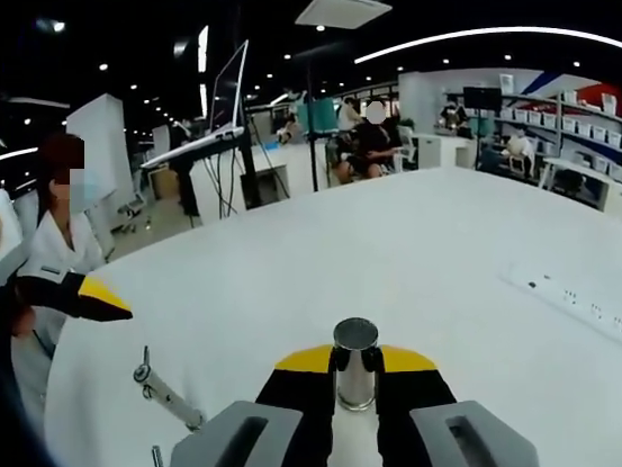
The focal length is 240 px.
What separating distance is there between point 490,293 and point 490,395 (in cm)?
11.8

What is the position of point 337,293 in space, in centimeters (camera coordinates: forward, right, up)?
(23.0, 2.6, -5.9)

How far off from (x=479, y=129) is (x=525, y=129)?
5.710 feet

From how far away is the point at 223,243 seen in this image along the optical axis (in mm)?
373

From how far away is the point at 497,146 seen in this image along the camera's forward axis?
308.6 cm

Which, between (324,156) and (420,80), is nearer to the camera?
(324,156)

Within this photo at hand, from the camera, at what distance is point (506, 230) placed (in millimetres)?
292

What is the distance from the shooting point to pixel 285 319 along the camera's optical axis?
8.09 inches

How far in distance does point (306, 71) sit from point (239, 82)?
4.370 feet

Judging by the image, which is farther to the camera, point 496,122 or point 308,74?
point 496,122

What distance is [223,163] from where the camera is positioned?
183.4 cm

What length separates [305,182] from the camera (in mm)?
2105

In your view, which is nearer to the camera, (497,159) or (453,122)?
(497,159)

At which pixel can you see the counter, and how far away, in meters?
(475,293), 0.190 meters

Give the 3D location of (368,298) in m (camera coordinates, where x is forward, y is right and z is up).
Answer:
(0.216, 0.053, -0.062)

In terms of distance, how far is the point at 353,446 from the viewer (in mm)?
95

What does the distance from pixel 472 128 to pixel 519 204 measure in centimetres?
355.1

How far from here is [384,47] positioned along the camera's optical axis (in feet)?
11.977
